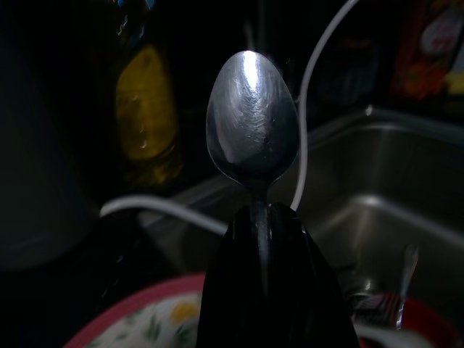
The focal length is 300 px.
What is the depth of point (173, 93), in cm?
37.9
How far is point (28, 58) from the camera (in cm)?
22.1
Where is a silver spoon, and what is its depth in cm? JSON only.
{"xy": [251, 119], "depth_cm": 11.5}
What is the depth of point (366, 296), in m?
0.421
